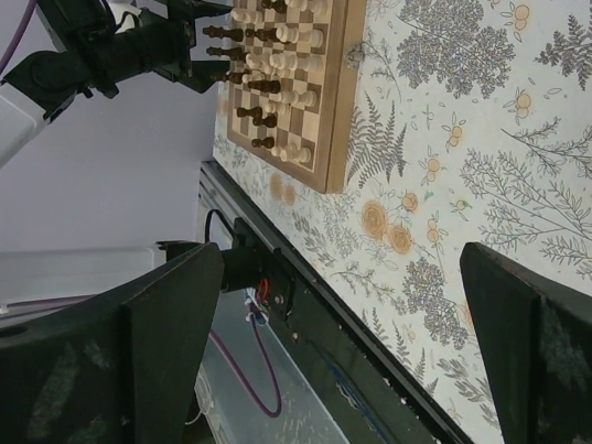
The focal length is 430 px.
[request] Is the end effector positioned to the left of the floral cloth @ (521, 119)? (yes/no)
[reply] yes
[request] Would moving the gripper ahead by 73 mm carry its fingertips past the floral cloth @ (521, 119)? (yes/no)
[reply] no
